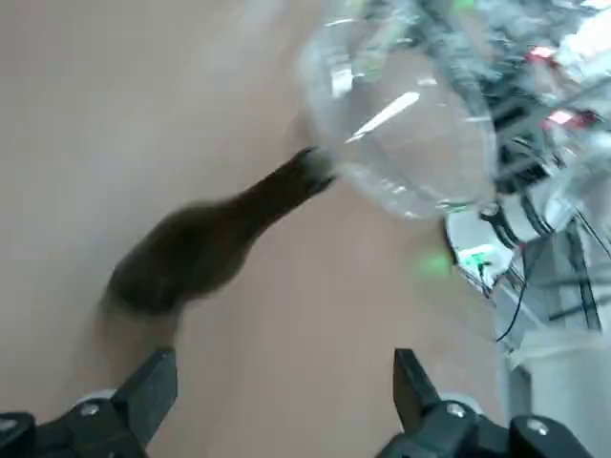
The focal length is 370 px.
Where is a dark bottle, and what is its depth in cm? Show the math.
Pixel: (194, 252)
Edge pixels: (205, 202), (241, 266)
Size in pixels = √((241 - 205)² + (266 - 202)²) = 73 px
Actual size ≈ 6.2 cm
Depth = focal length × actual size / size in pixels = 370 × 6.2 / 73 = 31.4 cm
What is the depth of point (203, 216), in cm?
30.4
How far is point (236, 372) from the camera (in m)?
0.46
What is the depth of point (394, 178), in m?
0.18
